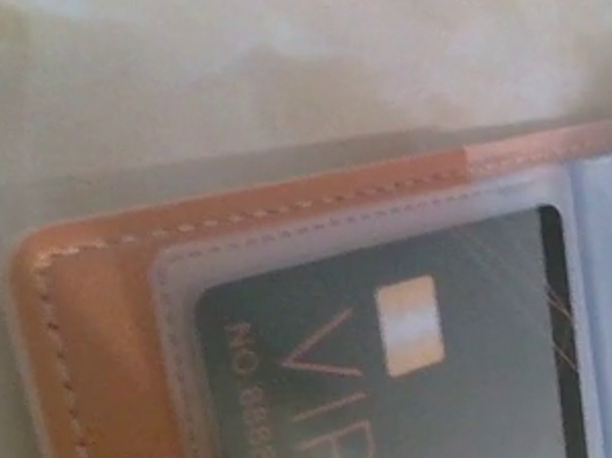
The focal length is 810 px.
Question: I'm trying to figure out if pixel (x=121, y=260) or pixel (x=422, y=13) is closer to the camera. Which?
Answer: Pretty sure it's pixel (x=121, y=260).

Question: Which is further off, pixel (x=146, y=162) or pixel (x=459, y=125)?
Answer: That's pixel (x=459, y=125).

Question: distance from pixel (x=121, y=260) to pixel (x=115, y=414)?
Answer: Roughly 0.6 inches.

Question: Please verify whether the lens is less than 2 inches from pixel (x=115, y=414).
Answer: No.

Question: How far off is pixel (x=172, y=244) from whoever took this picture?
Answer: Looks like 3.4 inches.

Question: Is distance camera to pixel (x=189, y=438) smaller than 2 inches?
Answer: No.

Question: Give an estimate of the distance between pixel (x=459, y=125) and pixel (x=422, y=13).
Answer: Looks like 0.6 inches.

